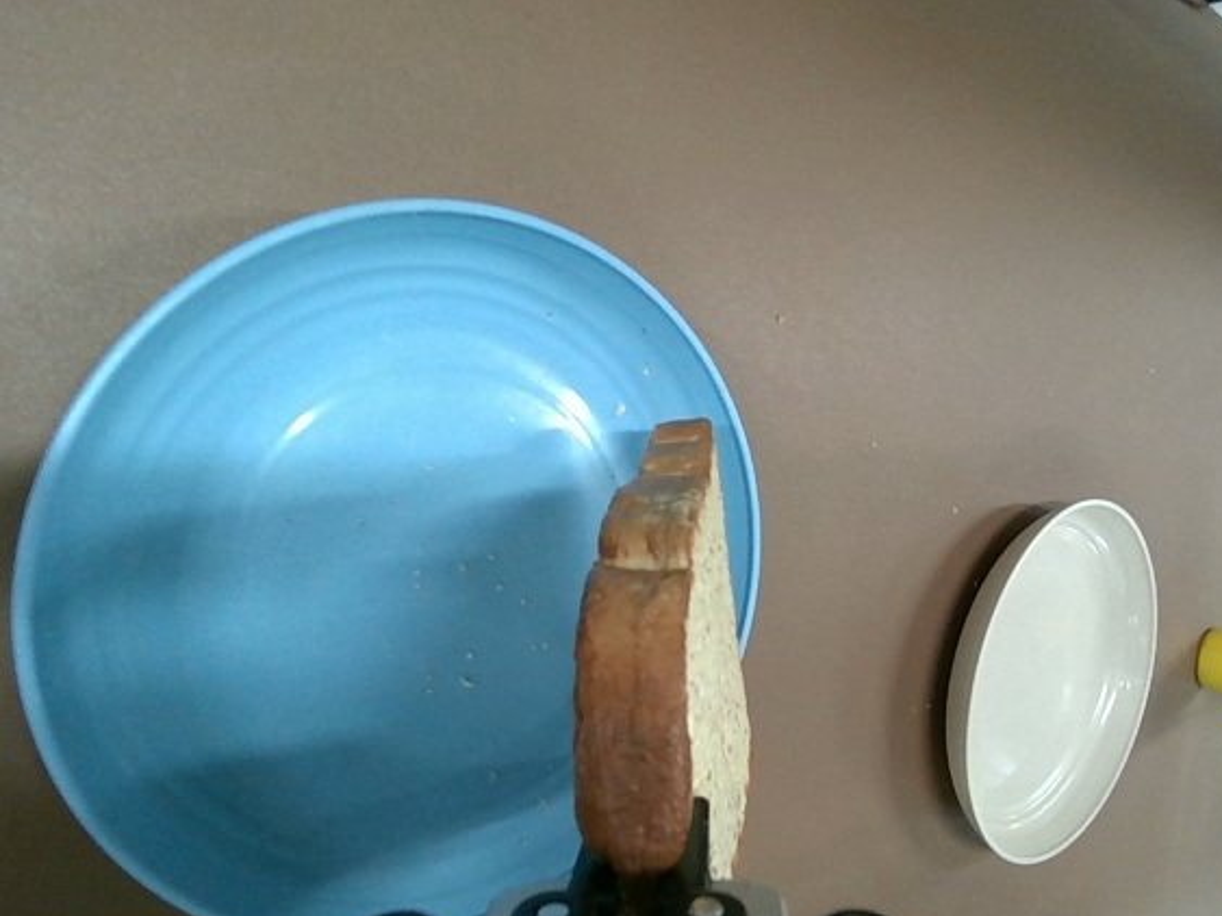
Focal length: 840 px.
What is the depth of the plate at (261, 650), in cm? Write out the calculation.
Real span ≈ 18.8 cm
Edges: (129, 871), (618, 261)
Span in pixels = √((618 − 129)² + (871 − 261)²) = 782 px
Depth = focal length × real span / span in pixels = 840 × 18.8 / 782 = 20.2 cm
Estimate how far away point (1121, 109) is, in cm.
46.2
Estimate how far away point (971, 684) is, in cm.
39.5
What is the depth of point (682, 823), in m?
0.123
